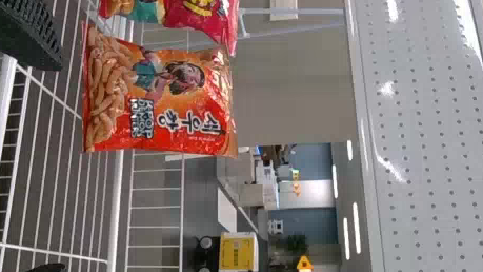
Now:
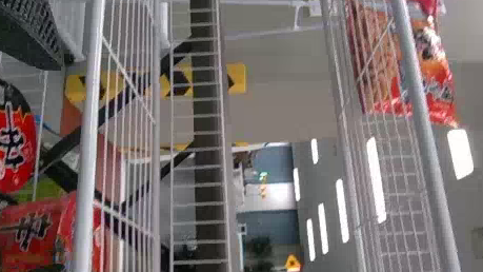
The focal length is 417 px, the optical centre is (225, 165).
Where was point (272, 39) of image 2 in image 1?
[312, 37]
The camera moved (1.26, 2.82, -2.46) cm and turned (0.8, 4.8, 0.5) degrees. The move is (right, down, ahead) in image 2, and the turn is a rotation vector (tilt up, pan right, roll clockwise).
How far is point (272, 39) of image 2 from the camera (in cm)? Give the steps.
Match in image 1: (312, 37)
Lens distortion: small
Corrected for the turn = (312, 37) rotated by (-0.8, -4.8, -0.5) degrees = (275, 44)
Shift in y = 44 - 39 = 5 px, too small to triangulate
Estimated depth ≈ 178.3 cm
